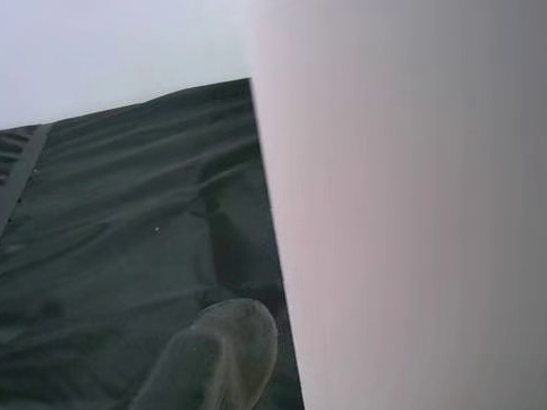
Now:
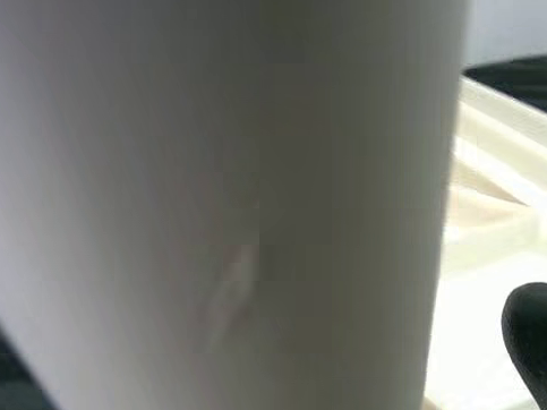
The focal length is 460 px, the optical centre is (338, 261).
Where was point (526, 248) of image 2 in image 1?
out of view
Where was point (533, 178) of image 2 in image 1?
out of view
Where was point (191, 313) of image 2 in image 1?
out of view
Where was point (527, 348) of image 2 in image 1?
on the gripper
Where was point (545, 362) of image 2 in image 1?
on the gripper
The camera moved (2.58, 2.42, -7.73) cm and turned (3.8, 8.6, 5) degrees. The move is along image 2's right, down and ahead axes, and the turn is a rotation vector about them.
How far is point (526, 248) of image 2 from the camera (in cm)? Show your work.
Same point in image 1: out of view, so can't triangulate
Depth ≈ 31.5 cm
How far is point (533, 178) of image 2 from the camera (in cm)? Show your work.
Same point in image 1: out of view, so can't triangulate
Depth ≈ 37.6 cm
